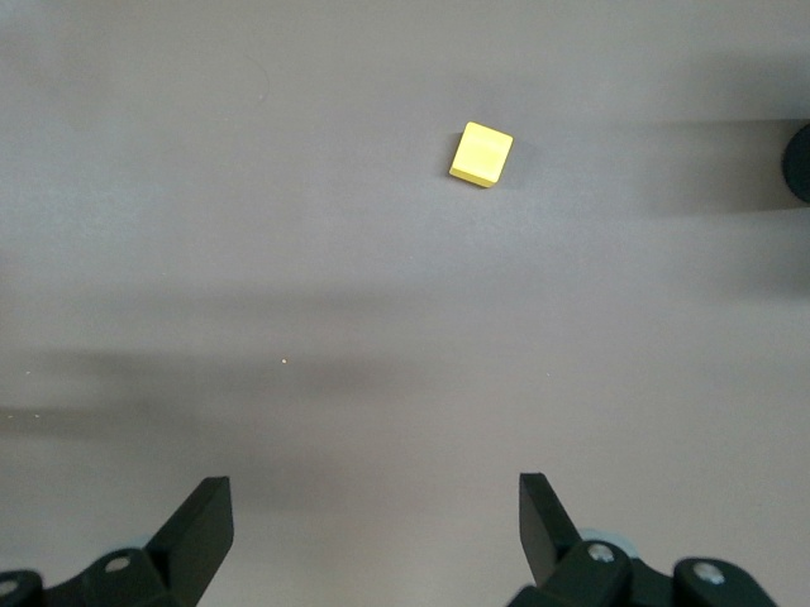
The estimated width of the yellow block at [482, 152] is 5 centimetres.
